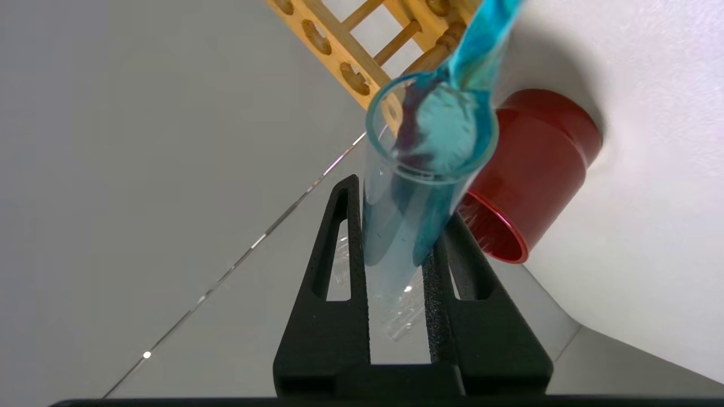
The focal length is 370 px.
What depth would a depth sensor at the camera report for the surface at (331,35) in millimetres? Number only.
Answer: 185
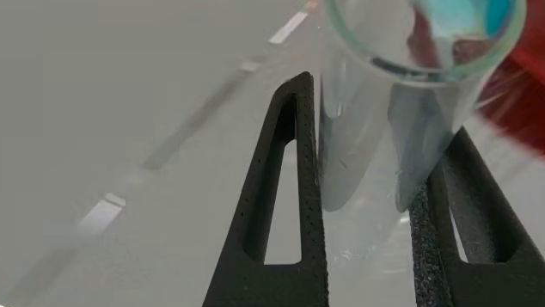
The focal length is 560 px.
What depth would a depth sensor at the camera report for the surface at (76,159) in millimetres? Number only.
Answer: 393
